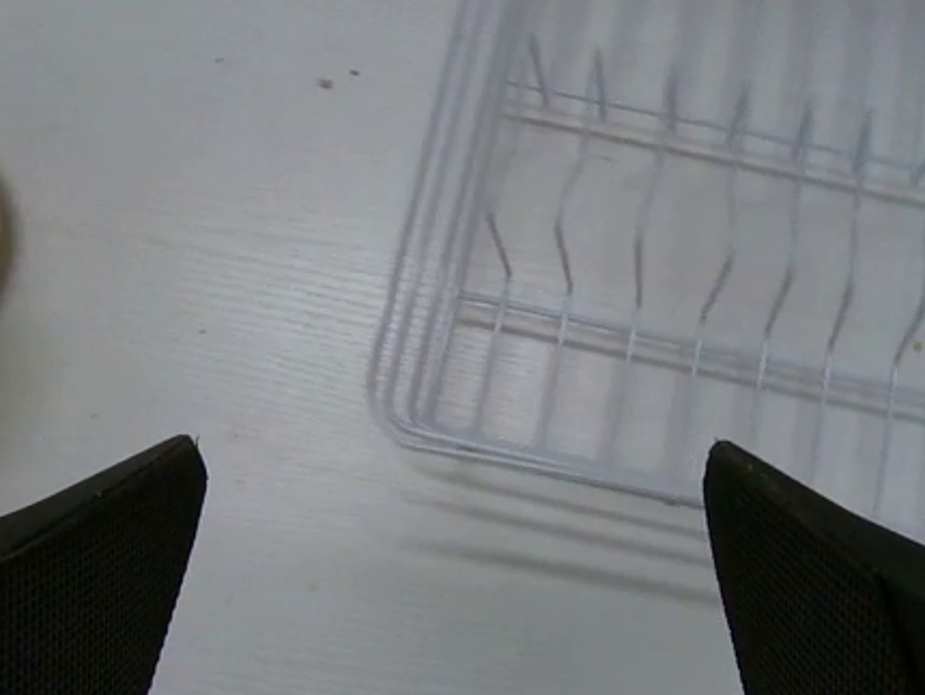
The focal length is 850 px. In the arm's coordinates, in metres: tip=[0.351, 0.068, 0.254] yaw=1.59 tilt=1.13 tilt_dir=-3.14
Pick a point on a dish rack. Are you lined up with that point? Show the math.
Dish rack: at (764, 188)
Going straight down, the gripper lands at: (459, 527)
Gap right in the image ≈ 0.150 m
Gap up in the image ≈ 0.169 m
Image right, in the arm's axes = (cos(yaw), sin(yaw)) = (cos(1.59), sin(1.59)) = (-0.019, 1.000)
Image up, in the arm's axes = (-sin(yaw), cos(yaw)) = (-1.000, -0.019)
Move = gap right × image right + gap up × image up = 0.150 × (-0.019, 1.000) + 0.169 × (-1.000, -0.019) = (-0.172, 0.147) m
Goal = tip + move = (0.351, 0.068) + (-0.172, 0.147) = (0.179, 0.215) m
Length of the move = √((-0.172)² + 0.147²) = 0.226 m
Lined up (within 0.02 m)? 0.226 ≥ 0.02, so no
